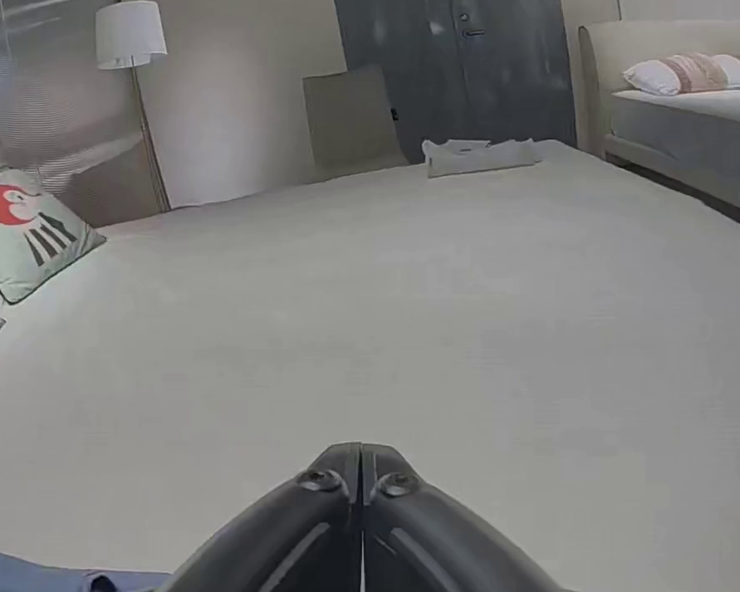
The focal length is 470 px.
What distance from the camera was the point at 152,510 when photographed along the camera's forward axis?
0.359 m

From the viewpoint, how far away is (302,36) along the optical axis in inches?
101.36

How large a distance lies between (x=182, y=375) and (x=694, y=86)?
290.0 cm

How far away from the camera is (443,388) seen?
0.452 meters

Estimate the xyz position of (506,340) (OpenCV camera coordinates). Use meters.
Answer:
(0.147, 0.050, 0.498)

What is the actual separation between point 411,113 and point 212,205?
1.815 metres

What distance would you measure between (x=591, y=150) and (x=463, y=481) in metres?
3.120

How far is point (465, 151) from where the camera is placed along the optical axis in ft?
3.898

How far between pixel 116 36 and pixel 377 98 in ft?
4.358

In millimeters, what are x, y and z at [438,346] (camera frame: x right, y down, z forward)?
(75, 56, 516)

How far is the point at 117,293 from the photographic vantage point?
0.862 m

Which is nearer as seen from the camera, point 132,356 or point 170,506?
point 170,506

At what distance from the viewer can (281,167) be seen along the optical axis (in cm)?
292.8

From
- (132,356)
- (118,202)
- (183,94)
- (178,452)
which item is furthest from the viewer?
(183,94)

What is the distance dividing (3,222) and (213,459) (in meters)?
1.041

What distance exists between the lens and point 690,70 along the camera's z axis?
2.128 metres

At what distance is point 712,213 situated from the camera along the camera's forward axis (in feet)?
2.203

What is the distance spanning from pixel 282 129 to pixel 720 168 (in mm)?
2451

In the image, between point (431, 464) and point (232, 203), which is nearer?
point (431, 464)

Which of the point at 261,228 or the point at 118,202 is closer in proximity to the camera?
the point at 261,228

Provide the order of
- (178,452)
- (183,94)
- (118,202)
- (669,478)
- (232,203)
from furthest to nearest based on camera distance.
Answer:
(183,94) > (118,202) > (232,203) > (178,452) > (669,478)

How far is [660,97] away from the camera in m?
2.124

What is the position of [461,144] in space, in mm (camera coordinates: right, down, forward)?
(278, -454, 1360)
